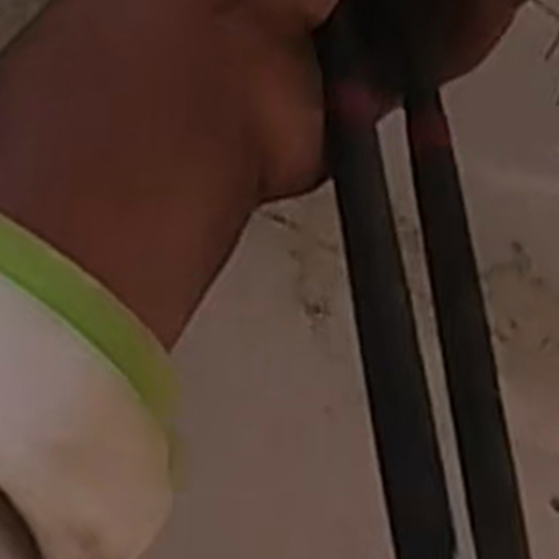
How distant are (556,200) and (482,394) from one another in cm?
39.9

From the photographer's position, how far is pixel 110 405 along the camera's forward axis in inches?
8.24

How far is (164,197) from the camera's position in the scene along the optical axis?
252 mm

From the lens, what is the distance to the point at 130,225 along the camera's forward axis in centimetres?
24.8

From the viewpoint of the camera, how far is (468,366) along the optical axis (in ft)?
1.020

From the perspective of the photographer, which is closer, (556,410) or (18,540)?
(18,540)

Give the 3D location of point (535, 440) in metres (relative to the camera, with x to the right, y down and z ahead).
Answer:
(0.123, 0.077, 0.621)

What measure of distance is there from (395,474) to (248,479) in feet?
0.770

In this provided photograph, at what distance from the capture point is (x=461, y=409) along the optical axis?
31.0 centimetres

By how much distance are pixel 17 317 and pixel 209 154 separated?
6.8 centimetres

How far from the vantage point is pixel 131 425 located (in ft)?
0.705

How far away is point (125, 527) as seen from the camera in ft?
0.730

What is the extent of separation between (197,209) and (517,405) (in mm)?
393

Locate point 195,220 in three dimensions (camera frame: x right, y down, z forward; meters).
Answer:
(-0.016, -0.011, 0.254)

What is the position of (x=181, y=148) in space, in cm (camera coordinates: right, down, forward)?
(-1.9, -2.5, 25.5)

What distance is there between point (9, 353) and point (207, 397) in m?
0.303

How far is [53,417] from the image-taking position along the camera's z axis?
0.203 m

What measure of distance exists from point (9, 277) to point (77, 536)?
4.4cm

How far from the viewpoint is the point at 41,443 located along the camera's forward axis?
20.2 centimetres
